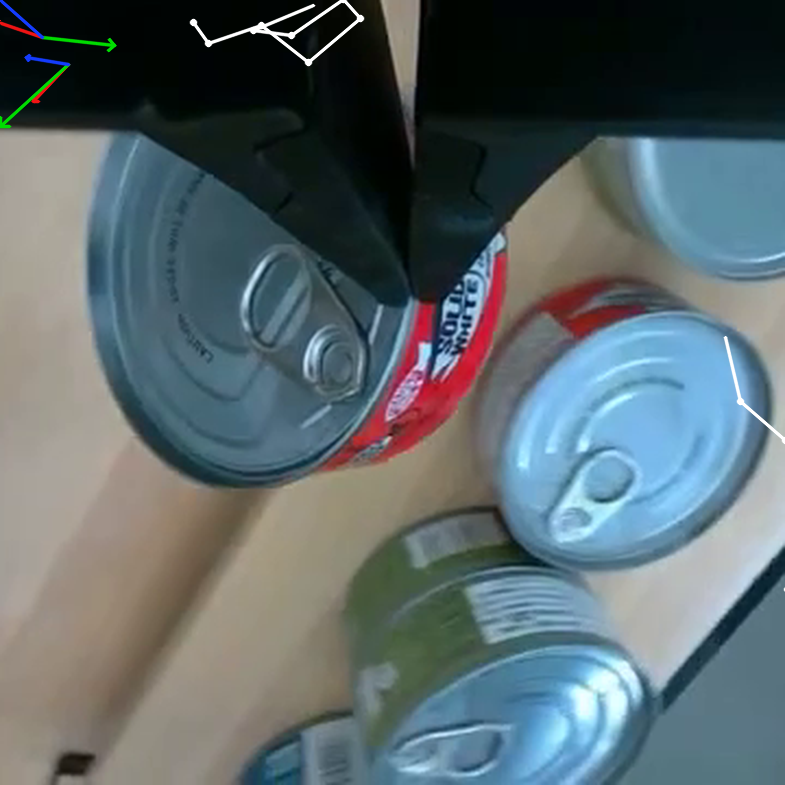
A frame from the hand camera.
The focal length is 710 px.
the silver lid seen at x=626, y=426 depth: 19.7 centimetres
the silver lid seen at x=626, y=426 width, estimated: 8.3 centimetres
